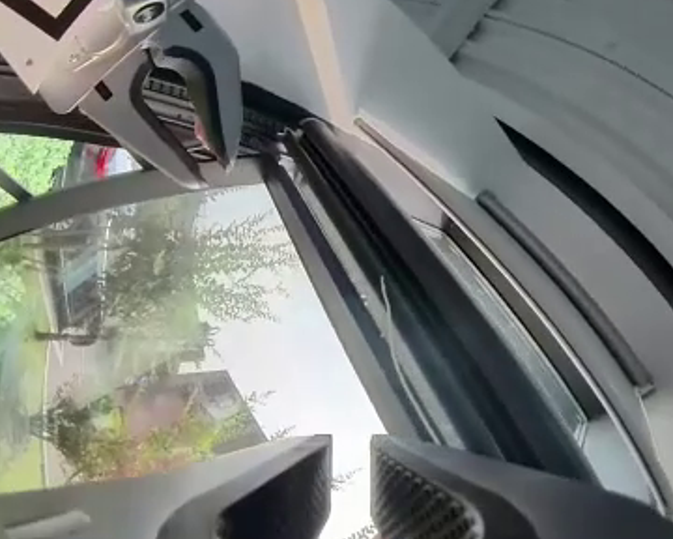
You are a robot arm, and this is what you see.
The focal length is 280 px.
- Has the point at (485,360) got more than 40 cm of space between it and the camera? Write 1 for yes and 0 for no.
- 0
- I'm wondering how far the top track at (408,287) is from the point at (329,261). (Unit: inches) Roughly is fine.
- approx. 4 in
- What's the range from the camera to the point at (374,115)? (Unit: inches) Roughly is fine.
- approx. 21 in
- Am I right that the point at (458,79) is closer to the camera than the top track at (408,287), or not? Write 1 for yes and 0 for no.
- 0
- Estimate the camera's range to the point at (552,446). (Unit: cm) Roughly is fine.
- approx. 16 cm
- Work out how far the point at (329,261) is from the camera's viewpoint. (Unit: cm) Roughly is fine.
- approx. 33 cm
